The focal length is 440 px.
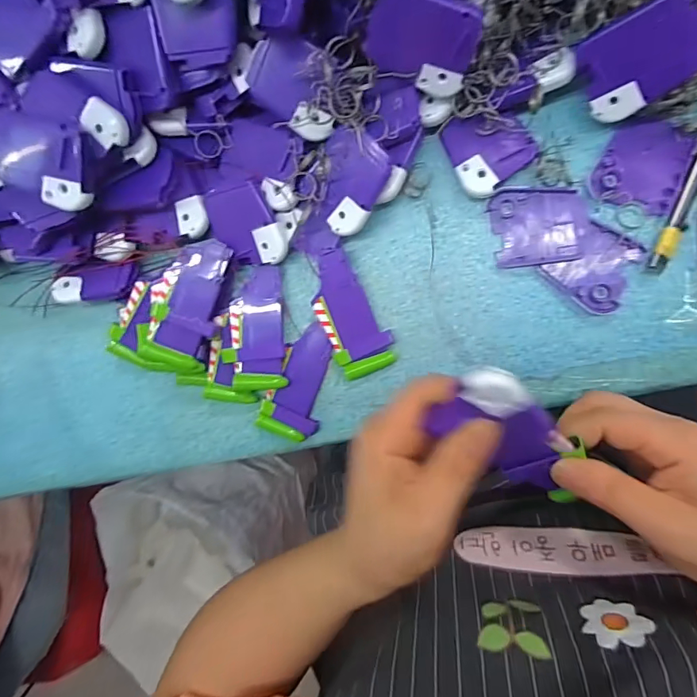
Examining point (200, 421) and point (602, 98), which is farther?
point (200, 421)

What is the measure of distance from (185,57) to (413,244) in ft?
0.613

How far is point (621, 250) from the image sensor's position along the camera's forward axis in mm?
275

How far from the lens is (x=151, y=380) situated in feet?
1.217

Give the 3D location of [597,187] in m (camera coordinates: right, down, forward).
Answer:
(0.165, -0.107, 0.273)

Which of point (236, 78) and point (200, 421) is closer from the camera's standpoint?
point (236, 78)

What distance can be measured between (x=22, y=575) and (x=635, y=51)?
873 mm

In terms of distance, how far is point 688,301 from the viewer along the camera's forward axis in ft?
0.889

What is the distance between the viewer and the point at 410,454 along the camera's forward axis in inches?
9.11

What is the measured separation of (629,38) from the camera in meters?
0.220

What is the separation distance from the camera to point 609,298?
28.0 cm

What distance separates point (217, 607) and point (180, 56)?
36.8 centimetres

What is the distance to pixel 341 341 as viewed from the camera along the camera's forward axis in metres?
0.319

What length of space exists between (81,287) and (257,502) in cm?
52.8

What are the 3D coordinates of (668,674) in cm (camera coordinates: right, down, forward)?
(14.5, 14.6, 21.0)

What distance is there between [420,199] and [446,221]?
2.5cm

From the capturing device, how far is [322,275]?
310mm

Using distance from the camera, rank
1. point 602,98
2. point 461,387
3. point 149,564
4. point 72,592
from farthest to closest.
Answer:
point 149,564 → point 72,592 → point 602,98 → point 461,387

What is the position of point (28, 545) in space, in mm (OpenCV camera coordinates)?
(-431, 261, 660)

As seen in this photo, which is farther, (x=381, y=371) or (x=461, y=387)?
(x=381, y=371)

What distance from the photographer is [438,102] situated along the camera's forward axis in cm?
27.3

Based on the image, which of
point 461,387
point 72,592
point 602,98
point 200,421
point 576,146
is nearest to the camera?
point 461,387

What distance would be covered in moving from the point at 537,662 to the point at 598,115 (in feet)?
1.014
